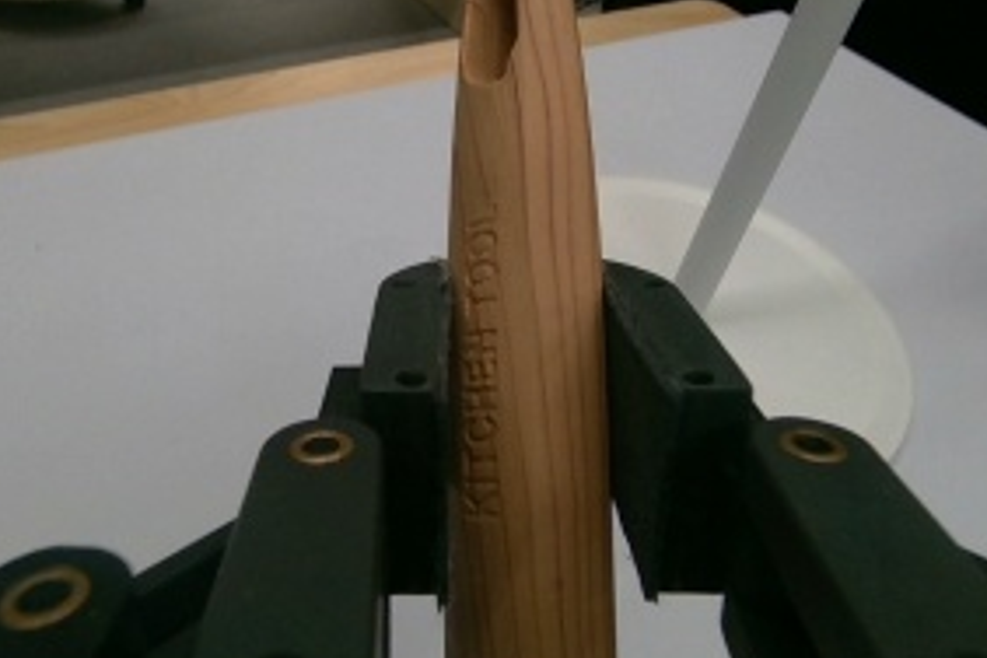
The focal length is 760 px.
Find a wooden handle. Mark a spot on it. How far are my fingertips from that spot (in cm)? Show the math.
Where the fingertips would meet: pixel (506, 334), depth ≈ 11.4 cm
Wooden handle: pixel (530, 614), depth ≈ 8.4 cm
Ahead = object depth − fingertip depth = 8.4 − 11.4 = -3.0 cm
Right of the fingertips ≈ 0.0 cm
Down from the fingertips ≈ 2.9 cm
Total distance = √(ahead² + right² + down²) = √((-3.0)² + 0.0² + 2.9²) = 4.2 cm
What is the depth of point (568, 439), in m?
0.088
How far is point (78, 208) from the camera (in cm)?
38.6
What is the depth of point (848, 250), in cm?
42.2
